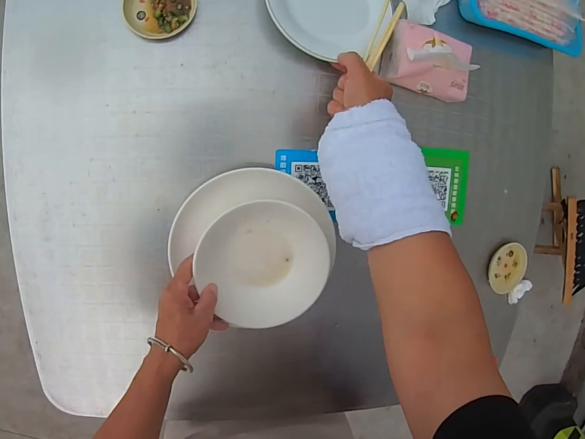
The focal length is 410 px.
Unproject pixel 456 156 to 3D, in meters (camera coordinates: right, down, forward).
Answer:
(0.261, -0.103, 0.602)

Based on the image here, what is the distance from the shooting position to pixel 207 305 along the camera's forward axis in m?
0.467

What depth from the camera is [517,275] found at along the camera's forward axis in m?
0.677

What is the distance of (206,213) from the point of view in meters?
0.509

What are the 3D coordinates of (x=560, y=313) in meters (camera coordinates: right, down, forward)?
(1.148, 0.361, 1.407)

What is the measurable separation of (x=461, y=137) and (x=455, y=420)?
469 mm

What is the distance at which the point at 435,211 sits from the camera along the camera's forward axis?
35.7 centimetres

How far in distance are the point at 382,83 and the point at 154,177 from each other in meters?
0.308

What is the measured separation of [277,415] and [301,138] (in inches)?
19.11

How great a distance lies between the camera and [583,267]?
1019 millimetres

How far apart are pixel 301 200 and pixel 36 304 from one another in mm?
416

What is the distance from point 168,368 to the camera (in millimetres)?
410

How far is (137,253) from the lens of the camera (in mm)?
528

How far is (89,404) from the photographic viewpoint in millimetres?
567

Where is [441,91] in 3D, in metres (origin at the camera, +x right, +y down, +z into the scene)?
(0.209, -0.178, 0.515)

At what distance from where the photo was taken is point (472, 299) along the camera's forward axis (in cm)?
31.5
